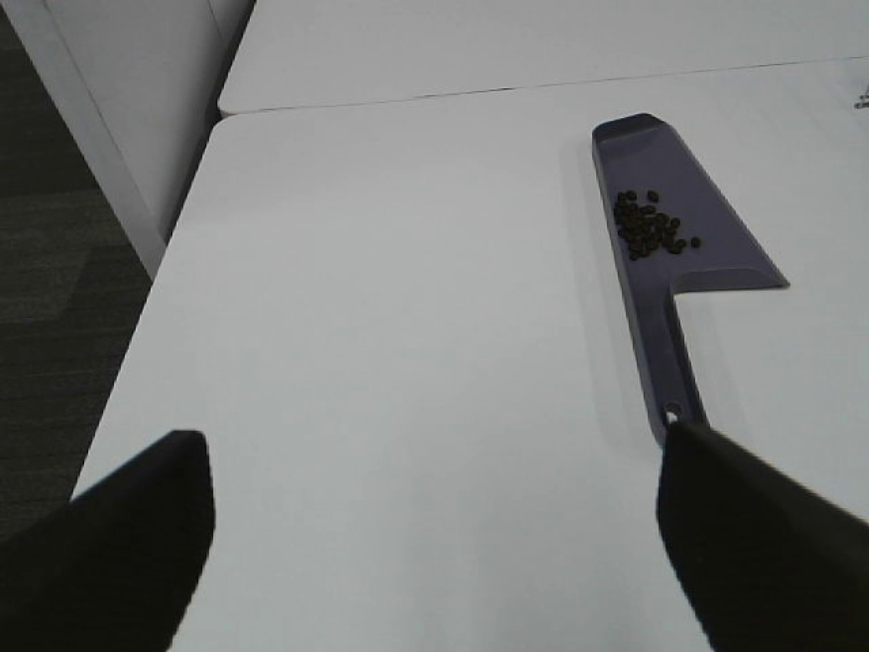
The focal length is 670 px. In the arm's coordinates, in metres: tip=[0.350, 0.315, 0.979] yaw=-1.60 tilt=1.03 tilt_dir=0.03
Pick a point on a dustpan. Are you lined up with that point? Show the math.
Dustpan: at (706, 243)
Spot straight below the gripper: below the picture
Gap right in the picture ~ 0.184 m
Gap up in the picture ~ 0.289 m
Picture right, in the arm's axes = (cos(yaw), sin(yaw)) = (cos(-1.60), sin(-1.60)) = (-0.029, -1.000)
Picture up, in the arm's axes = (-sin(yaw), cos(yaw)) = (1.000, -0.029)
Move = gap right * picture right + gap up * picture up = 0.184 * (-0.029, -1.000) + 0.289 * (1.000, -0.029) = (0.284, -0.192) m
Goal = tip + move = (0.350, 0.315) + (0.284, -0.192) = (0.634, 0.123) m
Length of the move = sqrt(0.284**2 + (-0.192)**2) = 0.343 m
Lined up (within 0.02 m)? 0.343 >= 0.02, so no
